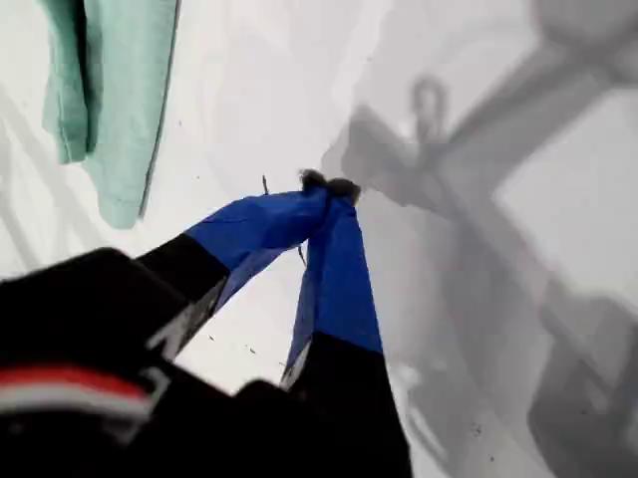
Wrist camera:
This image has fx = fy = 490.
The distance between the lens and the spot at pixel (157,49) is 220 mm.
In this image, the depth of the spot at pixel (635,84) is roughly 107 mm.
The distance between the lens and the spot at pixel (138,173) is 268 mm.
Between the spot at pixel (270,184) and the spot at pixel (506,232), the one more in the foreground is the spot at pixel (506,232).
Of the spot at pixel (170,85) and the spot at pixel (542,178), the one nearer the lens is the spot at pixel (542,178).
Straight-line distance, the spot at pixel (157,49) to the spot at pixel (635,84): 188 mm.
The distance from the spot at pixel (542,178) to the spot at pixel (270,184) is 105 mm.
